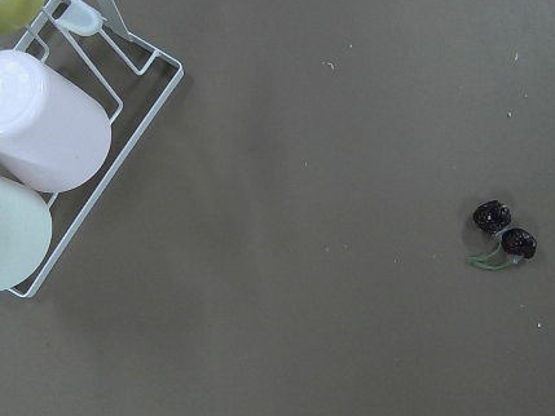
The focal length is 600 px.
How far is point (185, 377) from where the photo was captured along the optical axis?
47.1cm

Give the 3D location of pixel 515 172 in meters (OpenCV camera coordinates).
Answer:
(0.201, -0.030, 0.510)

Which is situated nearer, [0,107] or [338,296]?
[0,107]

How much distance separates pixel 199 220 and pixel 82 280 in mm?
105

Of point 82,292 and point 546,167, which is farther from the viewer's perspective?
point 546,167

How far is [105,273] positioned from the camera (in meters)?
0.48

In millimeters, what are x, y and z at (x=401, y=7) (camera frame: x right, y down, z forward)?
(111, -180, 533)

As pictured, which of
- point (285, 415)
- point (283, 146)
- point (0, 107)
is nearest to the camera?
point (0, 107)

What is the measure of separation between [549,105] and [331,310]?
0.854 feet

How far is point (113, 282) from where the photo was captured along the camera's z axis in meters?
0.48

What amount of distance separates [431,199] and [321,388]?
0.580 feet

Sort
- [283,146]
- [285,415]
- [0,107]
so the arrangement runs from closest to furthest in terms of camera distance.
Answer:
[0,107] → [285,415] → [283,146]

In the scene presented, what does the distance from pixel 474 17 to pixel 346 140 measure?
0.17m

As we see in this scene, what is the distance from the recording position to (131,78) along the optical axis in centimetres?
51.1

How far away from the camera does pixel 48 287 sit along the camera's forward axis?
0.48 m

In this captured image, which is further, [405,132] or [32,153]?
[405,132]

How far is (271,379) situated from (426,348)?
0.409ft

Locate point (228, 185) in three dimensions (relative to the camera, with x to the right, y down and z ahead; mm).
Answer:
(-41, -19, 499)

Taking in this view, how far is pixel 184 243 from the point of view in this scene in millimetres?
489

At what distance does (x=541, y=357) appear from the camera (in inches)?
19.05

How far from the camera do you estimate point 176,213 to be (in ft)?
1.62

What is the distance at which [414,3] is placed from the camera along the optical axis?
0.54m

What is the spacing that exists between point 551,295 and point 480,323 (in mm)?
64
